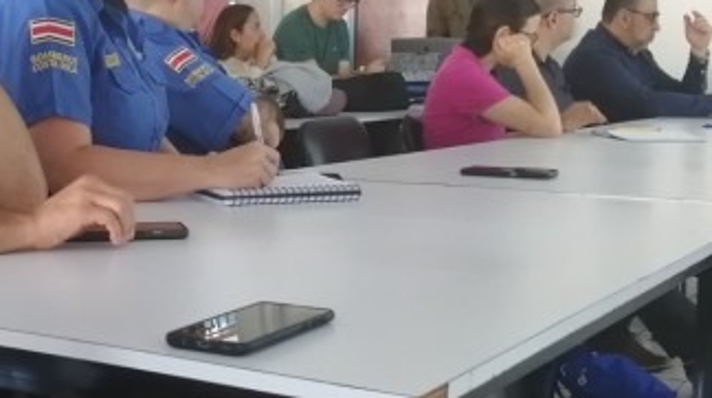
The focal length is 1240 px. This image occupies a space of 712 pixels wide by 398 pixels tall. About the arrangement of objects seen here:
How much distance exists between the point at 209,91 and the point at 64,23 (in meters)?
0.70

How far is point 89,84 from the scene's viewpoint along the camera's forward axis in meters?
1.87

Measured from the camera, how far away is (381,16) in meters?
6.82

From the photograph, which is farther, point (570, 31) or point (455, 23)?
point (455, 23)

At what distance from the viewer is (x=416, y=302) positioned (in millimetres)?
1105

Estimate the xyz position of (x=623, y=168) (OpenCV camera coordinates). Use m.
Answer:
(0.52, -0.06, 2.50)

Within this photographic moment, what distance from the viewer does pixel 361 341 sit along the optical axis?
0.95 m

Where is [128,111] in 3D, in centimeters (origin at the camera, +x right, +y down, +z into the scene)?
(-37, -14, 200)

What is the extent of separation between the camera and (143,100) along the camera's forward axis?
6.68 ft

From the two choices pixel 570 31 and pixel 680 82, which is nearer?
pixel 570 31

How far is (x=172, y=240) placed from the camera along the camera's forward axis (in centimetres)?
144

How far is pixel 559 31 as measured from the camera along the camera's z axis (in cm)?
422

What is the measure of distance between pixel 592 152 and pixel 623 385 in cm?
58

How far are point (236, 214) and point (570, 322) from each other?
2.40ft

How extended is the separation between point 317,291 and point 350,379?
1.03 feet

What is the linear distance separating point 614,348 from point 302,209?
1437 millimetres

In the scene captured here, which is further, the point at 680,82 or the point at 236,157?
the point at 680,82

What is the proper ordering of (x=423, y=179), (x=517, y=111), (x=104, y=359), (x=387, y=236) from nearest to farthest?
1. (x=104, y=359)
2. (x=387, y=236)
3. (x=423, y=179)
4. (x=517, y=111)

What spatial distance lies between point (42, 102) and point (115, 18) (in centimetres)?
30

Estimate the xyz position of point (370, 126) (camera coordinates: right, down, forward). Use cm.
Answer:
(5, -26, 454)

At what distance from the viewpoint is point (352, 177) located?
229cm

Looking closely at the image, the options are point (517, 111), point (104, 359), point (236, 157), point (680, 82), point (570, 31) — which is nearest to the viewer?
point (104, 359)

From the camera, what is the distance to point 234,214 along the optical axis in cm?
170
